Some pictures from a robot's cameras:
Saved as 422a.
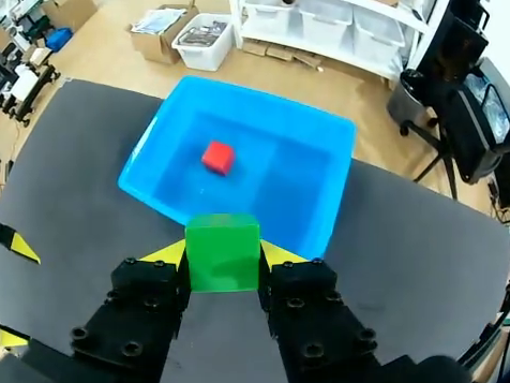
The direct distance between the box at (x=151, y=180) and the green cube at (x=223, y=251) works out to 21.4cm.
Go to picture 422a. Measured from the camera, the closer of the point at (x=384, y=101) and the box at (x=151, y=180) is the box at (x=151, y=180).
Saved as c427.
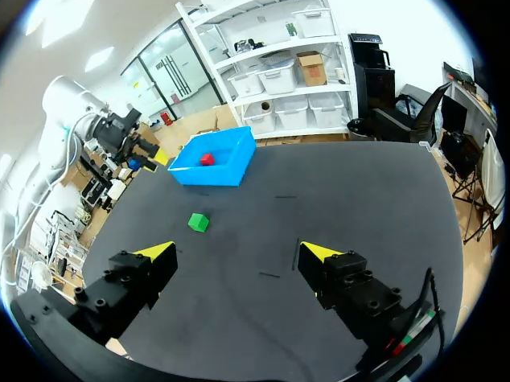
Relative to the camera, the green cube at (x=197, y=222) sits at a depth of 34.4cm.
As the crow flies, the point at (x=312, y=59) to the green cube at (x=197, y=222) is 127.7cm.
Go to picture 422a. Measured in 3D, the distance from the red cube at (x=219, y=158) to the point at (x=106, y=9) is 301.6cm.
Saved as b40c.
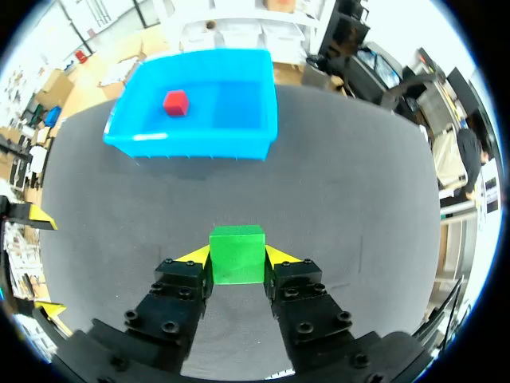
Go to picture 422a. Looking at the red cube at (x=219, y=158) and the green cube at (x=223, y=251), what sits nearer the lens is the green cube.
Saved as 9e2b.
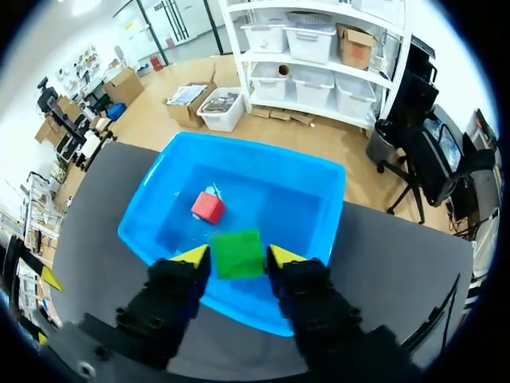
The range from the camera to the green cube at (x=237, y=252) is 9.7cm.
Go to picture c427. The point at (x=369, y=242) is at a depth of 22.3cm.
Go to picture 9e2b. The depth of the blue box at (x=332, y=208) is 13.2cm.
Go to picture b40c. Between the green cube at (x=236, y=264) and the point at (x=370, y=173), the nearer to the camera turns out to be the green cube at (x=236, y=264).
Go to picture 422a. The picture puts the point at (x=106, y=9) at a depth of 159.4cm.
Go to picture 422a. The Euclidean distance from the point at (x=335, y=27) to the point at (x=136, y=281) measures 131.9cm.
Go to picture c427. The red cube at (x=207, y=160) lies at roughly 49.0cm from the camera.
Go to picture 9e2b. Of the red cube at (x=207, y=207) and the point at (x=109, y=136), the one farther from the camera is the point at (x=109, y=136).
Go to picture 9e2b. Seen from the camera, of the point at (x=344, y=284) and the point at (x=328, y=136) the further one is the point at (x=328, y=136).
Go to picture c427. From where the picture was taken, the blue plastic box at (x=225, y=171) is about 37.9cm away.
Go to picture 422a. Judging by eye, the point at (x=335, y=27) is 91.7cm from the camera.
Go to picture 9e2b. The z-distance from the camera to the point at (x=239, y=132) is 132.5cm.
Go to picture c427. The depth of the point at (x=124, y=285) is 4.9cm.
